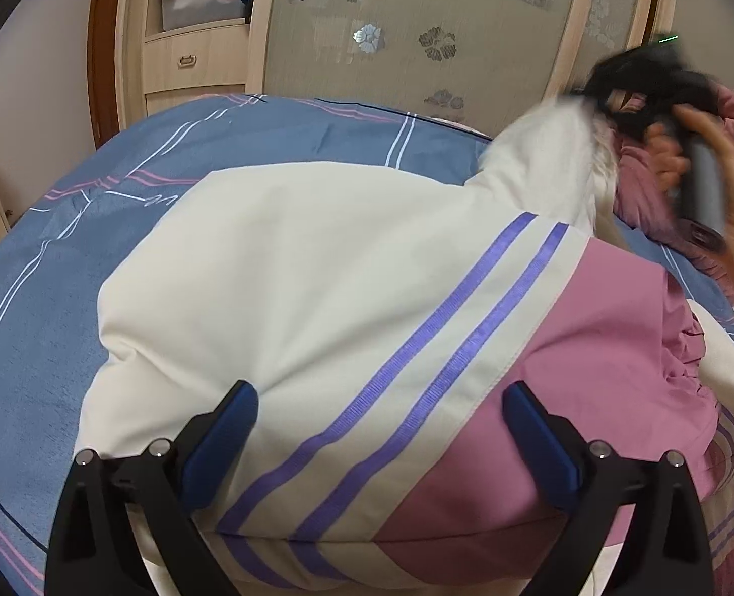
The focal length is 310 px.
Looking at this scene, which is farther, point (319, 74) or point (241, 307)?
point (319, 74)

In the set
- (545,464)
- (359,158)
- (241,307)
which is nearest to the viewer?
(545,464)

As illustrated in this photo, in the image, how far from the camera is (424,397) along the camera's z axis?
101 millimetres

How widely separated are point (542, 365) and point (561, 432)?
0.124ft

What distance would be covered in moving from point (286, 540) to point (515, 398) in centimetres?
9.2

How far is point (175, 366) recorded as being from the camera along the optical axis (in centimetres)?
10.2

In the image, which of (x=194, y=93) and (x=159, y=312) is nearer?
(x=159, y=312)

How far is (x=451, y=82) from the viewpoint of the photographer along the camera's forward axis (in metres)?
0.631

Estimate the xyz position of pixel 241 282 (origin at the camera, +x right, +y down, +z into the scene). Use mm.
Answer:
(-52, -6, 121)

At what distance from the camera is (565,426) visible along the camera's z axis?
7.4 centimetres

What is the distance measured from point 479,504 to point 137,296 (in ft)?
0.503

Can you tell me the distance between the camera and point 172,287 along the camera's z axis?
113 mm

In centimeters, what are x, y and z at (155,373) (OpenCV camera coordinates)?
(-8.3, 2.9, 9.8)

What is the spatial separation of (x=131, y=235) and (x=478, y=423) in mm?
260

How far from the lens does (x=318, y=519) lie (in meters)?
0.080

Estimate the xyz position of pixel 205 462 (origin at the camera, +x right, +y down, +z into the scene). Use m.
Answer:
(-0.045, 0.045, 0.069)

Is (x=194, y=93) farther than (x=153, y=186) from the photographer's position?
Yes

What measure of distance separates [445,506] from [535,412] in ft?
0.139

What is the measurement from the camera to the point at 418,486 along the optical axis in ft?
0.285

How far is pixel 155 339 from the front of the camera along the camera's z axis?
0.103m

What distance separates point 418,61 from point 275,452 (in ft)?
2.723

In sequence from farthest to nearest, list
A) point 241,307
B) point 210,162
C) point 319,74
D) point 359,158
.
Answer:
1. point 319,74
2. point 359,158
3. point 210,162
4. point 241,307

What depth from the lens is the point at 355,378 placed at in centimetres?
10.5
